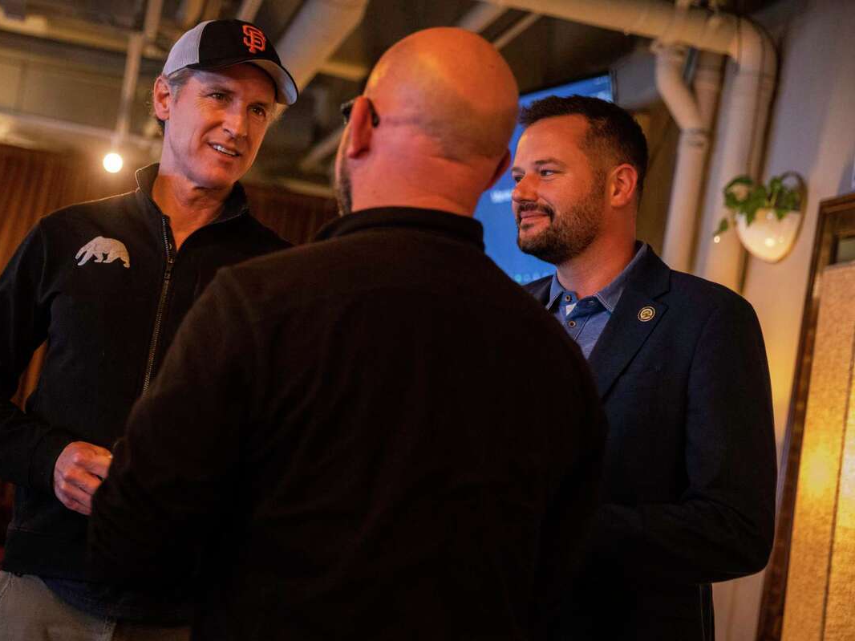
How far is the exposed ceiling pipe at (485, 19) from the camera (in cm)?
562.5
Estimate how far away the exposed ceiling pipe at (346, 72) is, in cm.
753.5
